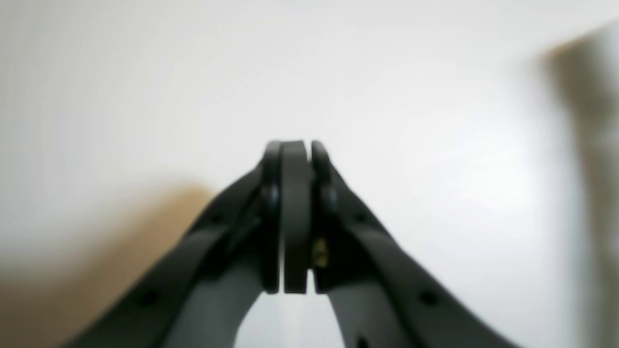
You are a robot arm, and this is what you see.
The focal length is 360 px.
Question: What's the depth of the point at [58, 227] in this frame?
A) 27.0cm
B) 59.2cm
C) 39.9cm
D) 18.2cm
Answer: D

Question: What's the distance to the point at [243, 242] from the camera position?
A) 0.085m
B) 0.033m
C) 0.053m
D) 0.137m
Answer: A

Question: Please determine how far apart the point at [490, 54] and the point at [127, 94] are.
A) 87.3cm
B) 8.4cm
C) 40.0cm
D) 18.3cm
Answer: D

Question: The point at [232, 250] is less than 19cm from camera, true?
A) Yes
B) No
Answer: A

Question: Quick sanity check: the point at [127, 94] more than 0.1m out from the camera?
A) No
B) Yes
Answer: B

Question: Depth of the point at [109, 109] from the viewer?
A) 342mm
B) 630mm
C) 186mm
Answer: C

